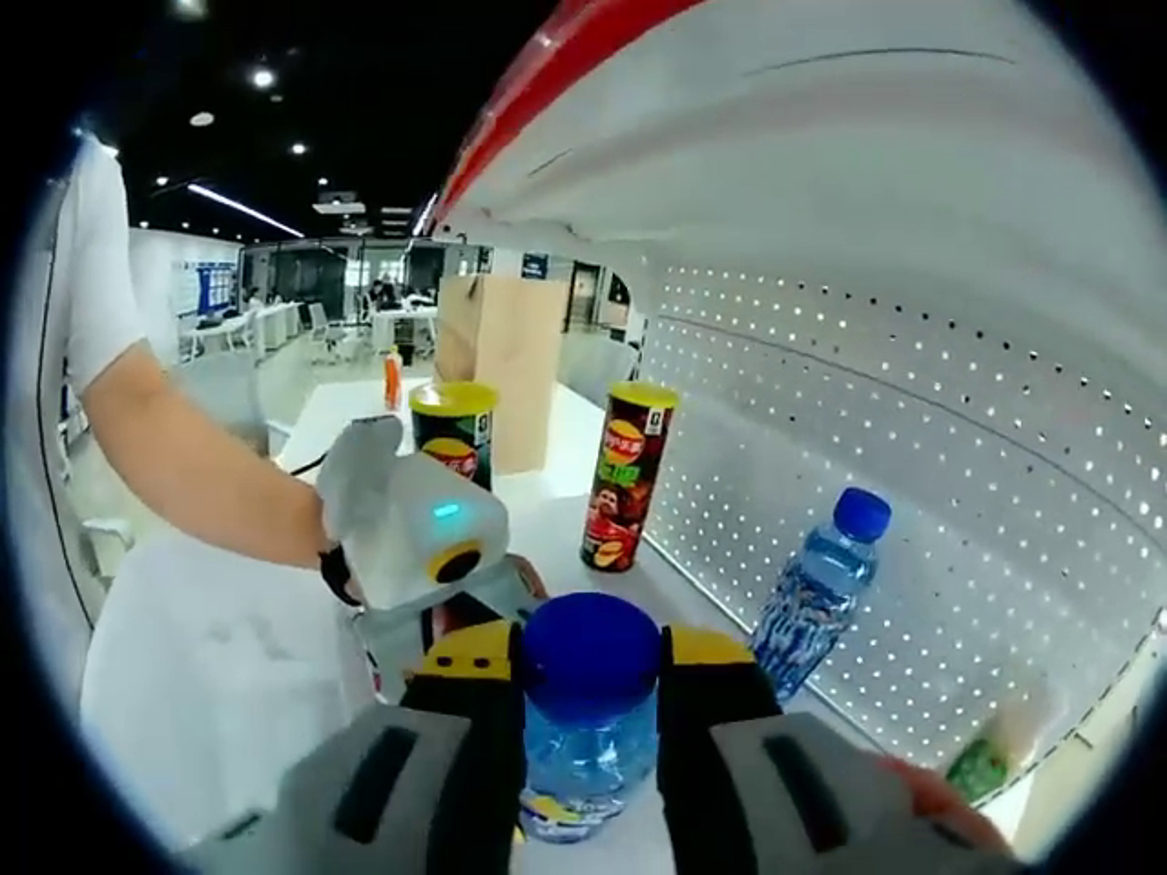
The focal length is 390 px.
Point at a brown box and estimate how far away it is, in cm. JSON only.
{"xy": [500, 323], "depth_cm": 79.9}
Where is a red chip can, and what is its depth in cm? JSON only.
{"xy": [642, 409], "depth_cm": 35.1}
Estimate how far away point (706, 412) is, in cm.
42.9
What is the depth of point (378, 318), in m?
4.738
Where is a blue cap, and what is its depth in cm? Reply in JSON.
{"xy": [589, 642], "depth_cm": 8.8}
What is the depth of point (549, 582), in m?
0.394
